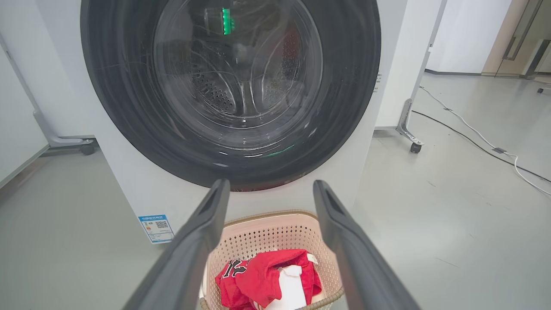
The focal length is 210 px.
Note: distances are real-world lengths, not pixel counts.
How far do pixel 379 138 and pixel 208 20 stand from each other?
43.35 inches

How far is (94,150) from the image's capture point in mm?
957

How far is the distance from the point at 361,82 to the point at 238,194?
0.360 m

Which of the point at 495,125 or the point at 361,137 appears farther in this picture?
the point at 495,125

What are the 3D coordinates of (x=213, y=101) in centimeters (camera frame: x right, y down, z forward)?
(-12.9, -10.3, 43.4)

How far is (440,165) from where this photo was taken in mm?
955

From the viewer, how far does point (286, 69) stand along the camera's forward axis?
410mm

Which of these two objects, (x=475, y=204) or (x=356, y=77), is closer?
(x=356, y=77)

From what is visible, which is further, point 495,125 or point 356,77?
point 495,125

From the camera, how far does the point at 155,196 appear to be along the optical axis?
48.1 centimetres

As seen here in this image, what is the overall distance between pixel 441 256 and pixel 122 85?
2.764 ft

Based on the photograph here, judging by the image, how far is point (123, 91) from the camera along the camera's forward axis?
1.061 ft

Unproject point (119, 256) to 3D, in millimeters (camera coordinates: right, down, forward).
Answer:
(-420, 280, 546)

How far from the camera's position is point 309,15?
1.134 ft

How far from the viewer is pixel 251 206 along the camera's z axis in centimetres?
53.9

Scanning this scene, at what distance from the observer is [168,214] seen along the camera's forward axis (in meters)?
0.513

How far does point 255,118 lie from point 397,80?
2.930 ft
